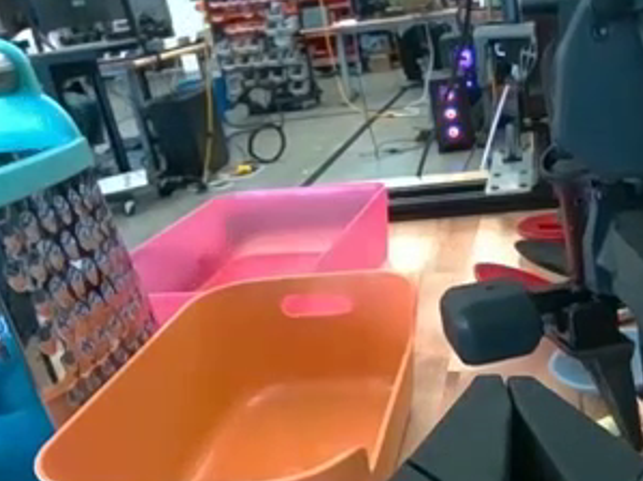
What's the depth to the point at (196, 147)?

about 378.8 centimeters

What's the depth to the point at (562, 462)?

about 7.1 centimeters

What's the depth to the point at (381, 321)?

about 44.6 centimeters

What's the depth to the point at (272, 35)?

about 447.1 centimeters

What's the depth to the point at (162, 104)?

about 373.2 centimeters

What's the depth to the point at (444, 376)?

about 44.4 centimeters

